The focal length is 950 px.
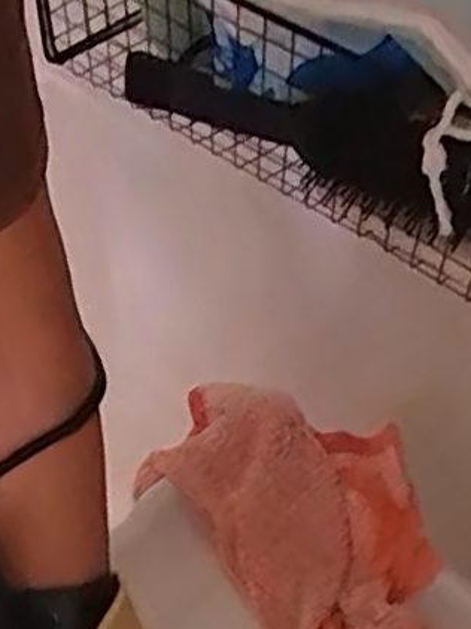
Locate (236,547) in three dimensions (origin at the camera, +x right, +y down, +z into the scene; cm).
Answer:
(0.0, 12.2, 49.2)

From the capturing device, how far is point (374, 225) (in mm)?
364

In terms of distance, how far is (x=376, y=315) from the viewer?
0.59 metres

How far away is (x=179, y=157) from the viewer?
0.65 meters

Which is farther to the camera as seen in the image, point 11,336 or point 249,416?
point 249,416

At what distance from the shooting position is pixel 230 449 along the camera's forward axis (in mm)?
520

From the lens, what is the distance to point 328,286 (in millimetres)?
612

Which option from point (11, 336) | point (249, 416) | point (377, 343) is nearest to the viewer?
point (11, 336)

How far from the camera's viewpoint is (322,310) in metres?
0.61

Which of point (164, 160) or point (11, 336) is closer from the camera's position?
point (11, 336)

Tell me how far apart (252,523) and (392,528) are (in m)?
0.07

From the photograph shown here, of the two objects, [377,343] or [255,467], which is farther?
[377,343]

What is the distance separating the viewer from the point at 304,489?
49.7 cm

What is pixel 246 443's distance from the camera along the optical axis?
52.1 cm

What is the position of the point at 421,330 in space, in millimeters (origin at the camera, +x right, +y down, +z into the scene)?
(114, 10, 577)

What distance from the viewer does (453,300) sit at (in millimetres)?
562

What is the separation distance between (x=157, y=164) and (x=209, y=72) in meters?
0.26

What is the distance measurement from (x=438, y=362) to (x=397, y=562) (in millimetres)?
138

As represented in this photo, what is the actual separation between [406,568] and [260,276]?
230mm

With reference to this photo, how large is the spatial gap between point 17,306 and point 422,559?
25.2 cm

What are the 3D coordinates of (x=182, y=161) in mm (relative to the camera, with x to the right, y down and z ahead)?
(-36, -104, 648)

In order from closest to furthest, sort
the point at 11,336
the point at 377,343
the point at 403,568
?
the point at 11,336, the point at 403,568, the point at 377,343

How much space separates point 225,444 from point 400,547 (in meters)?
0.11
